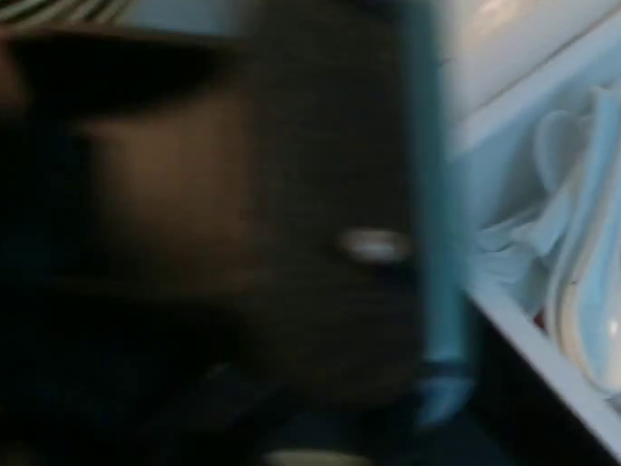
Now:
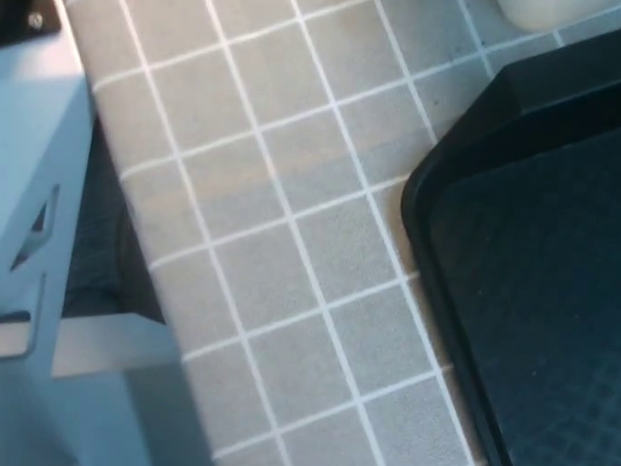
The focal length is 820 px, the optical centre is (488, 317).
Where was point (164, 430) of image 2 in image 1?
out of view
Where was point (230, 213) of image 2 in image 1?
out of view
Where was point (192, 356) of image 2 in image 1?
out of view
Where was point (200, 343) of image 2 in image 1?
out of view
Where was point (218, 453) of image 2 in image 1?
out of view
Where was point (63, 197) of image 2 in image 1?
out of view
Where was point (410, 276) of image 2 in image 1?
out of view
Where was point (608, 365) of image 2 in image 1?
out of view
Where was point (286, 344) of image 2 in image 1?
out of view
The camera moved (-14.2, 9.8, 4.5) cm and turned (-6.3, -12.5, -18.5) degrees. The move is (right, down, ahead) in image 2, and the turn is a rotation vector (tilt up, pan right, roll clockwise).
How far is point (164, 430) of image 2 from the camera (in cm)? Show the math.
Match in image 1: out of view, so can't triangulate
Depth by eye: about 63.9 cm
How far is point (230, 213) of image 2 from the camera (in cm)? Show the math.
Match in image 1: out of view, so can't triangulate
Depth by eye: about 39.9 cm
